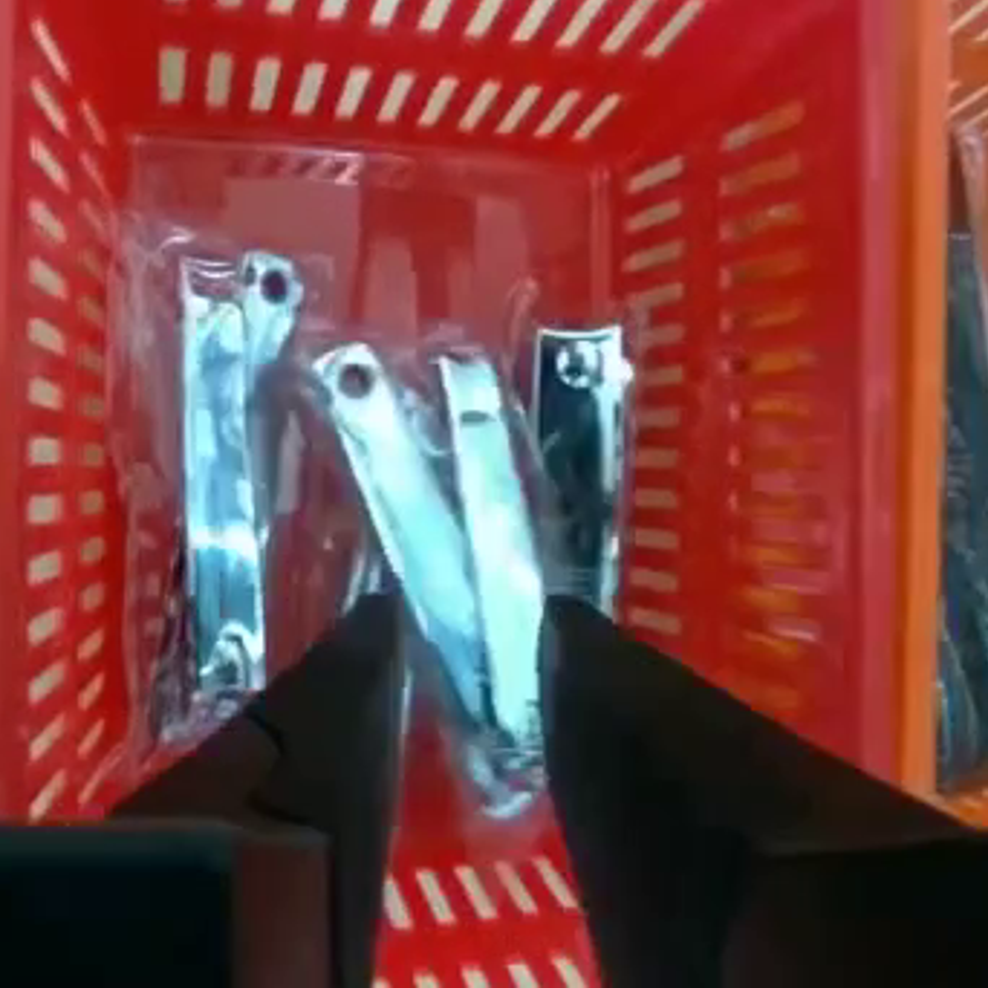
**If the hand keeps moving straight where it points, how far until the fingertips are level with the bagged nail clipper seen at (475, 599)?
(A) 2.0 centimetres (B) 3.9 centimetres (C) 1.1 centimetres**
B

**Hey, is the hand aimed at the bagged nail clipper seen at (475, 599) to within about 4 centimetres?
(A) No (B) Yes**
B

